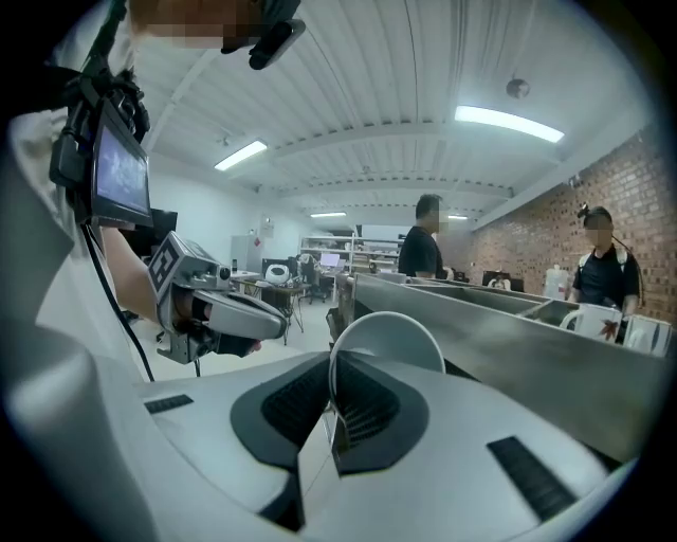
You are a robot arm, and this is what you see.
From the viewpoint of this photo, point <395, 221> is 3.53 metres away.
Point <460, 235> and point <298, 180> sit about 3.96 metres from each other.
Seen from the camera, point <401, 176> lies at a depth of 2.52 metres.
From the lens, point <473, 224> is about 3.10 metres away.
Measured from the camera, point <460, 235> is 3.23 metres away.
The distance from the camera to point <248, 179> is 3.08 metres.
